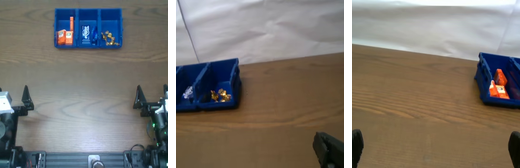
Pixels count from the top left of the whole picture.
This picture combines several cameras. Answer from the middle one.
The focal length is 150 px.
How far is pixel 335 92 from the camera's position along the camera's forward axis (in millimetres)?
411

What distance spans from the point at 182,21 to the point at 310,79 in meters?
0.486

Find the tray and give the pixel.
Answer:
(177,105)

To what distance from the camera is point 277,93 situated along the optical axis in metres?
0.438

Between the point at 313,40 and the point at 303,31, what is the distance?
53mm

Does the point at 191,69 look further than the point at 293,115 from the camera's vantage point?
Yes

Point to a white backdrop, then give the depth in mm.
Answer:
(282, 28), 558 mm

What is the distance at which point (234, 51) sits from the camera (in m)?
0.601

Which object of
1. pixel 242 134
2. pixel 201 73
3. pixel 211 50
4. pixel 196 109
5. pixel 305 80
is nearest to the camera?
pixel 242 134

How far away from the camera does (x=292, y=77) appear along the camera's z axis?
0.498 m

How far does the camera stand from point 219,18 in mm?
534

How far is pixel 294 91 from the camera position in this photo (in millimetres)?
436

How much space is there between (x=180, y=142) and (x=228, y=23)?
0.417m

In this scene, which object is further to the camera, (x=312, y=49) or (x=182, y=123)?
(x=312, y=49)

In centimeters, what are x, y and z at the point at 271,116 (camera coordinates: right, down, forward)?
(2.6, 7.6, 36.6)

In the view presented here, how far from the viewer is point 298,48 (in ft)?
1.958

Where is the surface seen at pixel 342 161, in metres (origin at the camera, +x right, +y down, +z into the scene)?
(0.040, 0.038, 0.079)

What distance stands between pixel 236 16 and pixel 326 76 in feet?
1.165

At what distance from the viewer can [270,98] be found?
42.2 cm
